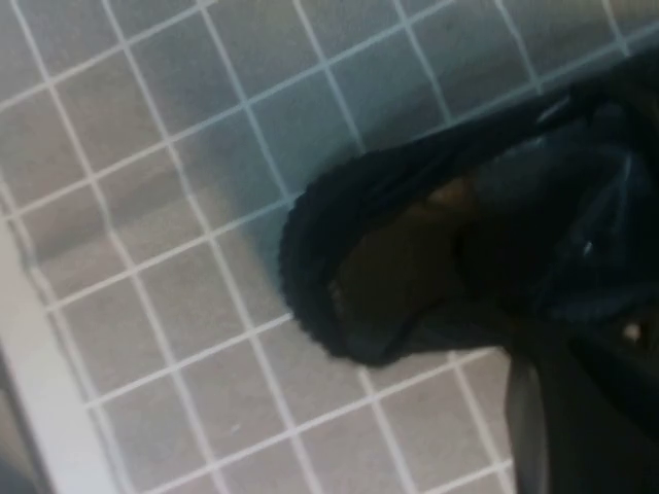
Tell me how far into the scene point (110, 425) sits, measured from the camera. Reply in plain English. From the look of it, point (110, 425) is 11.2 inches from the camera.
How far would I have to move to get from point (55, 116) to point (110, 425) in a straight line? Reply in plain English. A straight line from point (55, 116) to point (110, 425) would be 5.7 inches long.
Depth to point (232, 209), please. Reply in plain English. Point (232, 209) has a depth from the camera of 11.0 inches.
